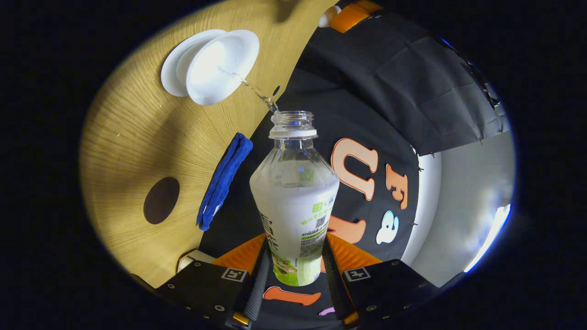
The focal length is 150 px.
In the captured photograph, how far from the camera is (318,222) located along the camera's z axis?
0.276 ft

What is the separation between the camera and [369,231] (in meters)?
0.51

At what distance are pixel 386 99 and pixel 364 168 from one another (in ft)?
1.51

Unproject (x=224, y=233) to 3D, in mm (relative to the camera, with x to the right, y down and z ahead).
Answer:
(-207, 217, 358)

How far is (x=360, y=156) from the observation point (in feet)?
1.84

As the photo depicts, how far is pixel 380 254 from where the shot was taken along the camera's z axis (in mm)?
528

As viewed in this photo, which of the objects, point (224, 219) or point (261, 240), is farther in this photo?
point (224, 219)

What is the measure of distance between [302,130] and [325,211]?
0.06m

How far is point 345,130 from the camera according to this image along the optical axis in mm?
561

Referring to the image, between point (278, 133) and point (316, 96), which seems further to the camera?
point (316, 96)

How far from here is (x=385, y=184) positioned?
2.010 ft

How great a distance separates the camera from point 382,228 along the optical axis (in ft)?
1.82

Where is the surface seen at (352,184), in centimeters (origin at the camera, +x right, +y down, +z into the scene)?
(21.6, 6.4, 51.1)

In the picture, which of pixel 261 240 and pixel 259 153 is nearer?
pixel 261 240

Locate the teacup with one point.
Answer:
[220,66]

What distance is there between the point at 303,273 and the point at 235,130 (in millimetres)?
311

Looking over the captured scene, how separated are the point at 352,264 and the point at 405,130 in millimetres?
1033

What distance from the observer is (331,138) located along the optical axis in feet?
1.73

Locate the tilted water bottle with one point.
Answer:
(294, 201)
